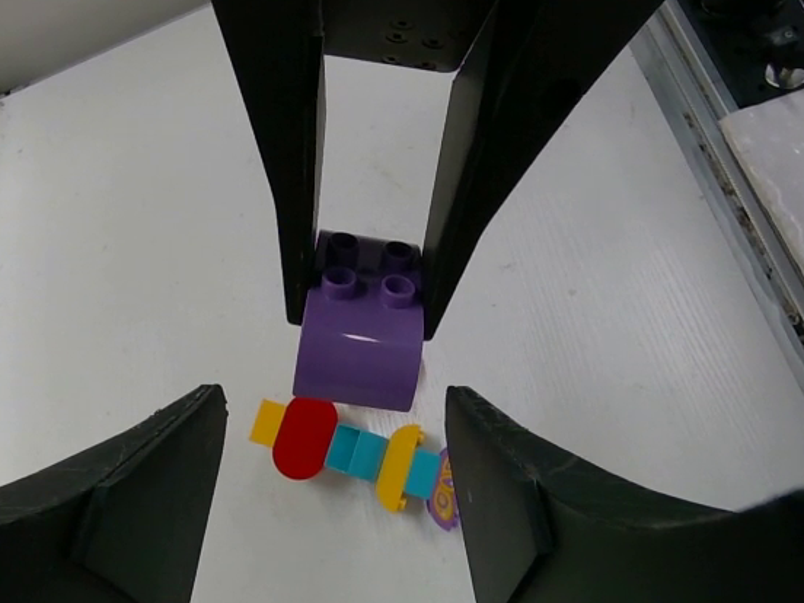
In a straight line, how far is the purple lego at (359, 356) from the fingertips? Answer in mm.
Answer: 14mm
